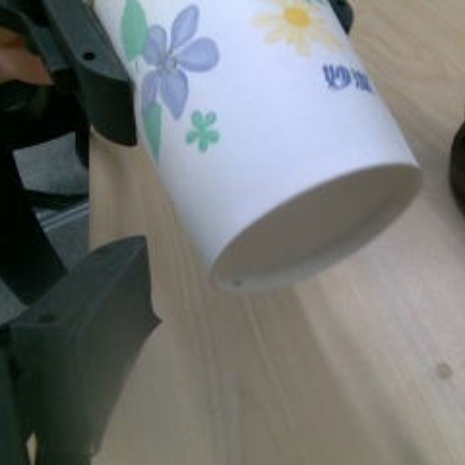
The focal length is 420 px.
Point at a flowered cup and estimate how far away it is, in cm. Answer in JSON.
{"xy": [270, 134], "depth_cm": 7.7}
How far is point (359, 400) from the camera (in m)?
0.17
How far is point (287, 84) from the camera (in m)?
0.08
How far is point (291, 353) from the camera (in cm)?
18.6
